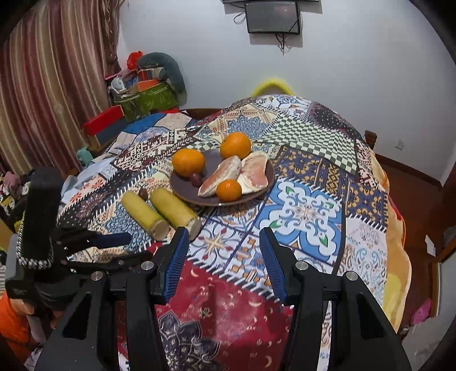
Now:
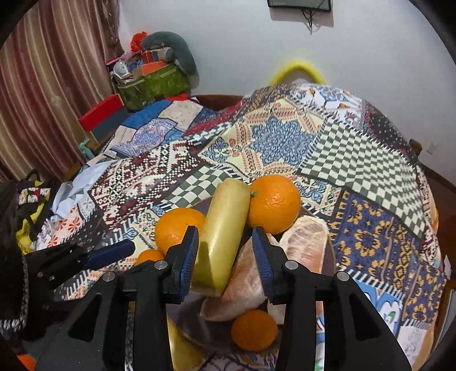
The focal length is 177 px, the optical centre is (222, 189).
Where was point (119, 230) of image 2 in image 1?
[144, 170]
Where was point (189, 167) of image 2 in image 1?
[188, 141]
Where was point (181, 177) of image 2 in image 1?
[183, 145]
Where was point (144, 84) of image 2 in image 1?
[139, 100]
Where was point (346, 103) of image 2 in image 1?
[296, 104]
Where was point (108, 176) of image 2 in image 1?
[129, 151]
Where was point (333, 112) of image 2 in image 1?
[285, 110]
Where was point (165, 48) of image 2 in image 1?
[159, 68]
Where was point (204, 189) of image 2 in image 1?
[198, 149]
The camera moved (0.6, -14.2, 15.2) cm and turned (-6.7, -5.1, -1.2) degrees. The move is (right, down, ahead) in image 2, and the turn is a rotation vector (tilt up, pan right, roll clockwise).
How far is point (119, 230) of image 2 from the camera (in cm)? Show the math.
Same point in image 1: (144, 170)
Lens distortion: too large to triangulate
Depth by eye ≈ 20.7 cm
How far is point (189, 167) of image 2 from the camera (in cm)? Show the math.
Same point in image 1: (188, 141)
Lens distortion: small
Corrected for the turn = (188, 141) rotated by (6.7, 5.1, 1.2) degrees = (204, 118)
Shift in y = 118 - 167 = -49 px
Pixels from centre = 118 - 189 = -71 px
Depth = (focal length * move down - pixels from centre * move ahead) / shift = (177 * (-14.2) - (-71) * 15.2) / (-49) = (-2513.4 - (-1079.2)) / (-49) = -1434.2 / (-49) = 29.3 cm
